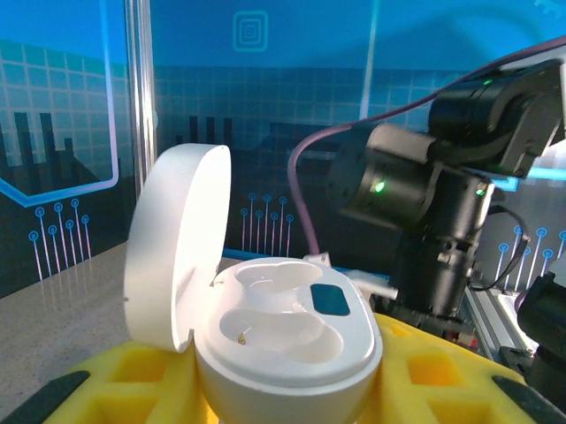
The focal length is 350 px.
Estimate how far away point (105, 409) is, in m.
0.06
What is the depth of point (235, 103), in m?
0.75
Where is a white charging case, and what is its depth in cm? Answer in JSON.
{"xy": [292, 339], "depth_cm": 7.9}
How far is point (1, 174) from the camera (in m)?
0.54
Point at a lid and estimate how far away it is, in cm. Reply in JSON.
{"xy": [172, 248], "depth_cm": 6.5}
